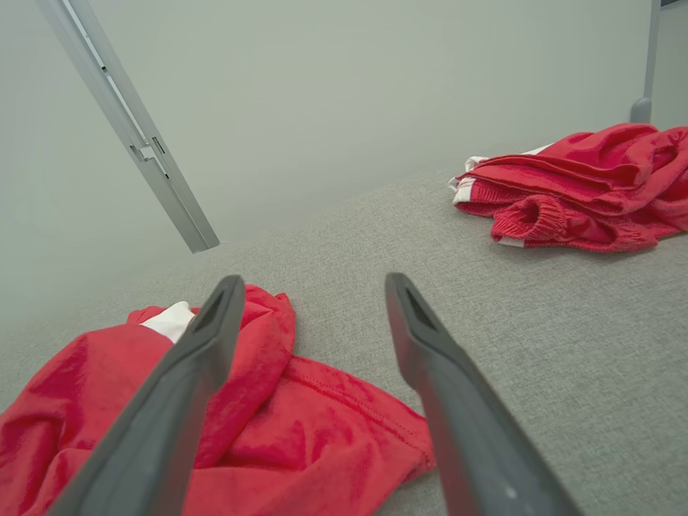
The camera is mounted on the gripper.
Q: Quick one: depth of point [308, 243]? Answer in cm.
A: ~39.3 centimetres
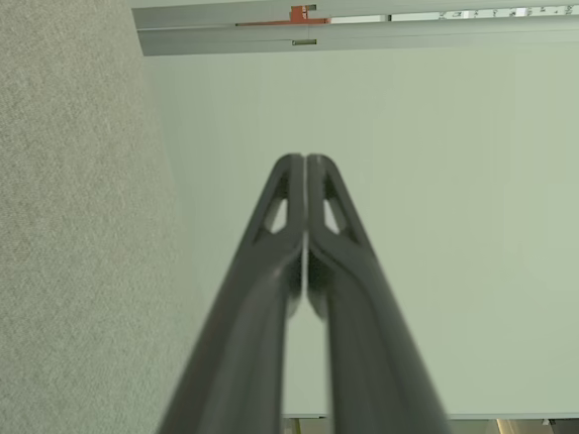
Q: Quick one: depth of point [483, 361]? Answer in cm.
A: ~114.5 centimetres
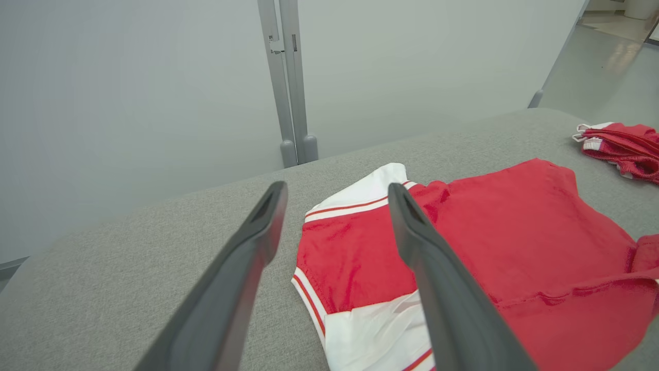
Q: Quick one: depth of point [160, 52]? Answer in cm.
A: ~48.0 centimetres
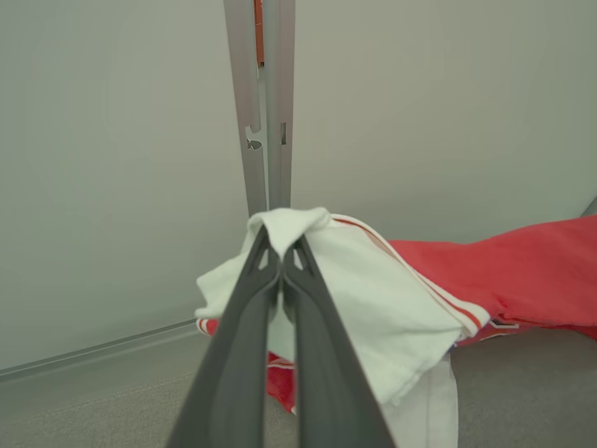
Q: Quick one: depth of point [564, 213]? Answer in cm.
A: ~81.4 centimetres
